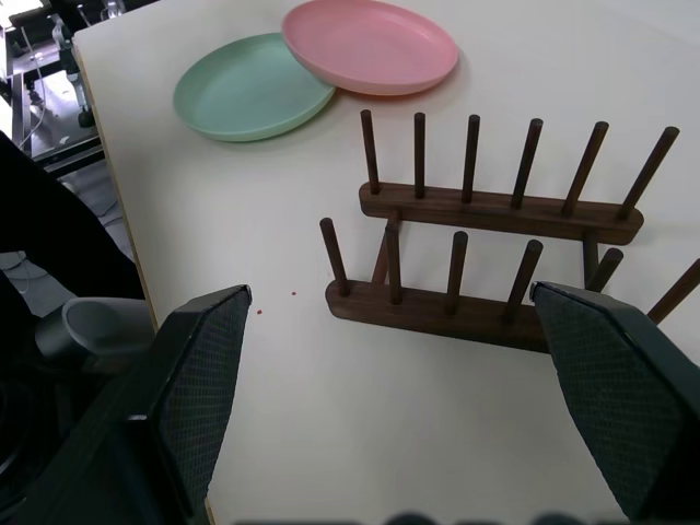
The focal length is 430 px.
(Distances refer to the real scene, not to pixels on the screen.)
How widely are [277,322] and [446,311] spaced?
11.8 cm

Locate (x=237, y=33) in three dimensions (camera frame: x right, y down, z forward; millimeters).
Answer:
(-133, -289, 537)

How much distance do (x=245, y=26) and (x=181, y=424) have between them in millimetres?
585

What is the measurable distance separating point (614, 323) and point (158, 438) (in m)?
0.076

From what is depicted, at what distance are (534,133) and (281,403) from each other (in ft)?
0.755

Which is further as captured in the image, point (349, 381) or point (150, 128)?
point (150, 128)

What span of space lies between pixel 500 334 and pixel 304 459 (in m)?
0.140

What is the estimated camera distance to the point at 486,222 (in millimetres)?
324

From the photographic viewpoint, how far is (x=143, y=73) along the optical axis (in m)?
0.522

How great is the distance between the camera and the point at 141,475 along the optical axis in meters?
0.062

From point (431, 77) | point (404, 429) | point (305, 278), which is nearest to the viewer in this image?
point (404, 429)

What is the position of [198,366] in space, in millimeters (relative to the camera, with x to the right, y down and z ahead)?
(-25, 17, 73)

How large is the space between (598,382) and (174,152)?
43.4cm

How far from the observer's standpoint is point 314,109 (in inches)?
16.37

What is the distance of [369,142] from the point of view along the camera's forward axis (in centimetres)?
30.4

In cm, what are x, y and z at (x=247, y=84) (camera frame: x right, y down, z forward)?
(-10.5, -19.5, 46.6)

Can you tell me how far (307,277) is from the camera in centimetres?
32.6

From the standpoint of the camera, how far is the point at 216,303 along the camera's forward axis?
85mm

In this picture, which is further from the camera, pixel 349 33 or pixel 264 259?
pixel 349 33

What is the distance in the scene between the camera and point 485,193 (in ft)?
1.087

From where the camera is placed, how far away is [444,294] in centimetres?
28.8

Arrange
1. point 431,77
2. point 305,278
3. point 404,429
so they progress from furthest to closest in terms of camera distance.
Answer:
point 431,77 > point 305,278 > point 404,429

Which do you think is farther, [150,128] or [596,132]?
[150,128]
